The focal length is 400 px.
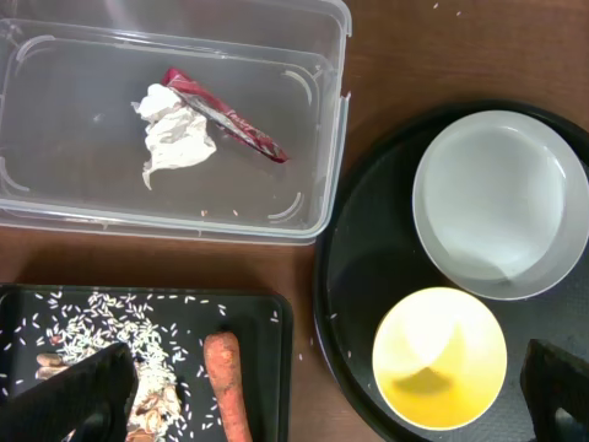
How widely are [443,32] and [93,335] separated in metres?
0.46

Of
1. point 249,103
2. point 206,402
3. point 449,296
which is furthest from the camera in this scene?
point 249,103

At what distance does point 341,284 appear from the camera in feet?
1.25

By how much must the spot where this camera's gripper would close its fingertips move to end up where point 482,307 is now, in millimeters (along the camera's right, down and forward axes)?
(156, 42, 238)

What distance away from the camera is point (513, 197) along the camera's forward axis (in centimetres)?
39.0

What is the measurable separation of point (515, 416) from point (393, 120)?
320mm

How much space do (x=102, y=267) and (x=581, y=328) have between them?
0.47 m

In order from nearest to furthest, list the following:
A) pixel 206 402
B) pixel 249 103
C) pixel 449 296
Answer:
pixel 449 296 < pixel 206 402 < pixel 249 103

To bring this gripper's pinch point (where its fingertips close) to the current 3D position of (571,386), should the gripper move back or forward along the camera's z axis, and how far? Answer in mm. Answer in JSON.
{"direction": "back", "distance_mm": 23}

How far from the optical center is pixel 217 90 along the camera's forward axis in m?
0.40

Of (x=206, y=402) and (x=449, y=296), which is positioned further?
(x=206, y=402)

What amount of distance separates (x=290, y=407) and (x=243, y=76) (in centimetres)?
31.8

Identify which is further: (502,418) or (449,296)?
(502,418)

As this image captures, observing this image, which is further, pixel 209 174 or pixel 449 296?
pixel 209 174

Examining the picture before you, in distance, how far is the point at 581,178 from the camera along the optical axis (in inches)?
14.74

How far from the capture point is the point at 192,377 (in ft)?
1.21

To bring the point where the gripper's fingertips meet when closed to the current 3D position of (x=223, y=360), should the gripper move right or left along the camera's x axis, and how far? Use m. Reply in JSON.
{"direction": "left", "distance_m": 0.067}

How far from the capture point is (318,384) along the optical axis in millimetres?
373

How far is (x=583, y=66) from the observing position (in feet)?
1.36

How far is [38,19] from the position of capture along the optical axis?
39.2 centimetres

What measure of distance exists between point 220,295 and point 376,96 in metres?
0.25

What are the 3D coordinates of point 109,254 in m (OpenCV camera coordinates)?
(-0.168, 0.031, 0.381)

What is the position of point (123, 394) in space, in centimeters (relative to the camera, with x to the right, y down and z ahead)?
(-3.9, 4.0, 9.4)

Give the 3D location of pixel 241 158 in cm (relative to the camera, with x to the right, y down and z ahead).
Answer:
(-5.0, -5.9, 38.9)

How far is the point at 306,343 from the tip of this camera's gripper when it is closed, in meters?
0.29

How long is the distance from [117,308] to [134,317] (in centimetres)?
1.7

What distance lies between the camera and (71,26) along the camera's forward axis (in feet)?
1.29
